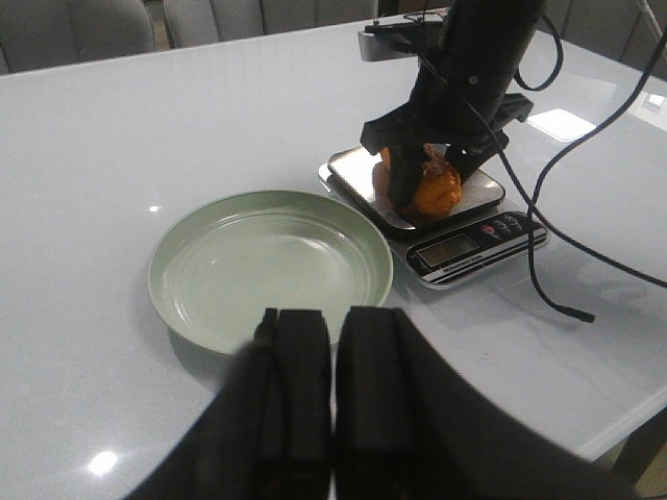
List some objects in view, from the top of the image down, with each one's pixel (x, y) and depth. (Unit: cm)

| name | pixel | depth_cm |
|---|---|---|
| gray chair | [34, 34] | 98.4 |
| digital kitchen scale | [484, 230] | 46.6 |
| light green plate | [214, 276] | 43.0 |

